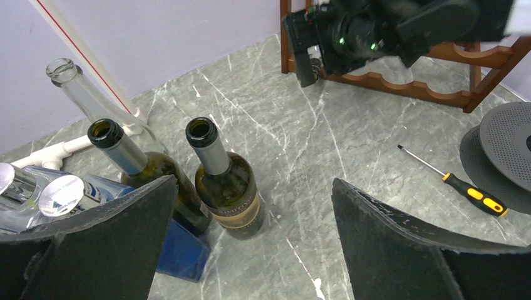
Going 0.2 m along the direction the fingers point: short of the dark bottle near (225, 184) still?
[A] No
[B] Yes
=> [A] No
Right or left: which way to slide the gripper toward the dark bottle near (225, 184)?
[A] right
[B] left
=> [B] left
